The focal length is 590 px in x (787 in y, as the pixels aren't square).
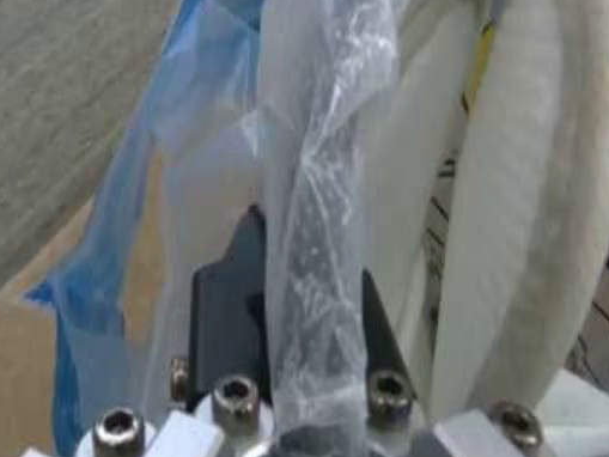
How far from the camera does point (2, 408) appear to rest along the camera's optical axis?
0.442 metres

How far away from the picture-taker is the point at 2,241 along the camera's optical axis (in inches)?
20.74

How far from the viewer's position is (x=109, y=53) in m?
0.653

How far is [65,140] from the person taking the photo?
590 millimetres

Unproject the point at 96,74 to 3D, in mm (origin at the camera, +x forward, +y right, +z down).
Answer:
(636, -236, -132)

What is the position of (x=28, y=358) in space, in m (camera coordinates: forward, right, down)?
(0.465, -0.236, 0.083)

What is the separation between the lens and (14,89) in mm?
611

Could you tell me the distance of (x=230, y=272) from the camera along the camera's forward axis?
132 millimetres

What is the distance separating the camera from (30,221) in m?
0.541

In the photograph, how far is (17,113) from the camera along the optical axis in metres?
0.597

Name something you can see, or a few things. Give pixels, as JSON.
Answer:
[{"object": "bag", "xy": [327, 123]}]
